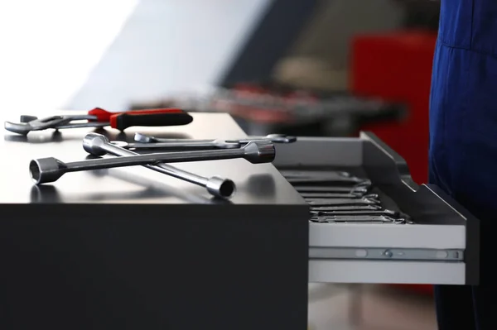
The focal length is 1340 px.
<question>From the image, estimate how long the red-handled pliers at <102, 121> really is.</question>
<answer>0.25 m</answer>
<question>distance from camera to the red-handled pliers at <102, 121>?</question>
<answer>1.80 m</answer>
